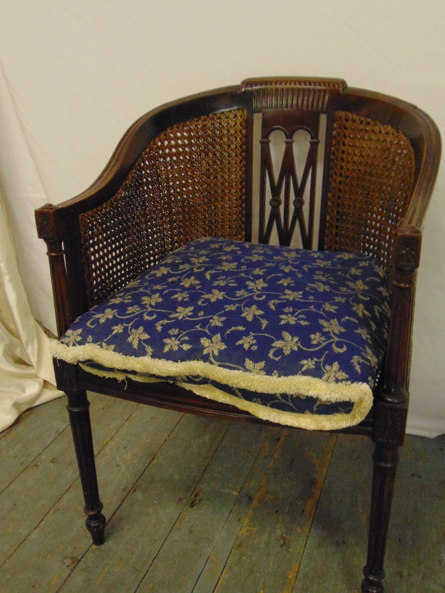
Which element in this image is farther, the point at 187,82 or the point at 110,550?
the point at 187,82

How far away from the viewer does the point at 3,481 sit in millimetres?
1417

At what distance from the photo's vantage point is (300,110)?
130cm

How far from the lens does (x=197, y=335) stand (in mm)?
953

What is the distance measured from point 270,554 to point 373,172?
854mm

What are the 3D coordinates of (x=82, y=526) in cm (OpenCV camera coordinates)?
(-32, 52, 127)

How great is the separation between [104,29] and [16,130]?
41 centimetres

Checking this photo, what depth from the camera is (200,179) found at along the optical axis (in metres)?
1.37

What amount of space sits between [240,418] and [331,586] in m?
0.44

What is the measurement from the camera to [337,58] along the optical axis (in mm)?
1348

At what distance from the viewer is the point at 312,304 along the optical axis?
1.00 meters

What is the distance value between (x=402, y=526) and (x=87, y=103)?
137 centimetres

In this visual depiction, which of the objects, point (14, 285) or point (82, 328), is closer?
point (82, 328)

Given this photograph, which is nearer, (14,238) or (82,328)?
(82,328)

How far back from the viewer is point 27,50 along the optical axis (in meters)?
1.63

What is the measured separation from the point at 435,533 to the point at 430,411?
42cm

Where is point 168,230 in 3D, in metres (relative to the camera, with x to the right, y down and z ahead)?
(-0.13, -0.15, 1.35)

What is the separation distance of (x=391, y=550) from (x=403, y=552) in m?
0.02

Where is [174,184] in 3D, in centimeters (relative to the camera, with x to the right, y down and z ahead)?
(-11, -26, 134)

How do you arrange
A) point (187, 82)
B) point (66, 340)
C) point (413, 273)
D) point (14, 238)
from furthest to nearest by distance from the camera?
point (14, 238)
point (187, 82)
point (66, 340)
point (413, 273)

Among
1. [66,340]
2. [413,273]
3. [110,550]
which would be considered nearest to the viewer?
[413,273]

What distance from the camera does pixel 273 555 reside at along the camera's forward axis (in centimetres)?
118

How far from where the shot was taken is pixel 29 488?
139cm
